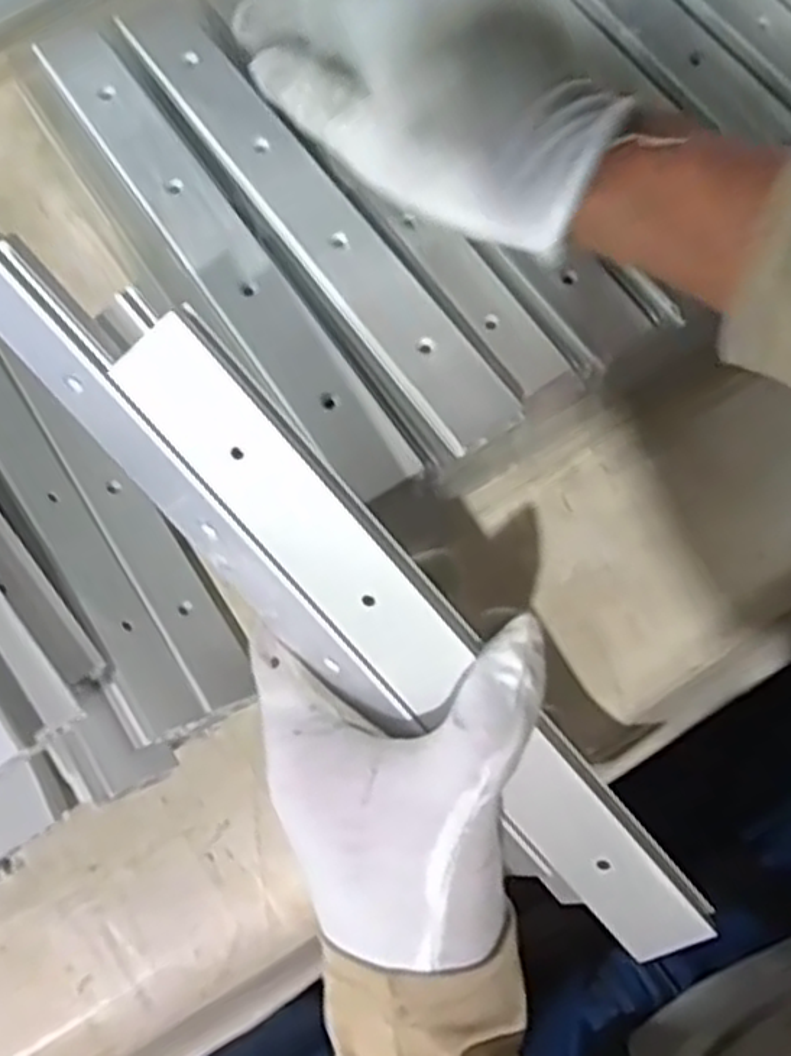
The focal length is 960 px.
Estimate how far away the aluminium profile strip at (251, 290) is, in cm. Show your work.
Opposite edges: (43, 41), (377, 493)
Real span ≈ 23.3 cm
Span in pixels = √((377 - 43)² + (493 - 41)²) = 562 px
Distance from the camera = focal length × real span / span in pixels = 960 × 23.3 / 562 = 39.8 cm
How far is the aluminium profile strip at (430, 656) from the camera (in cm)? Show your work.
Opposite edges: (128, 350), (668, 954)
Real span ≈ 25.5 cm
Span in pixels = √((668 - 128)² + (954 - 350)²) = 810 px
Distance from the camera = focal length × real span / span in pixels = 960 × 25.5 / 810 = 30.2 cm
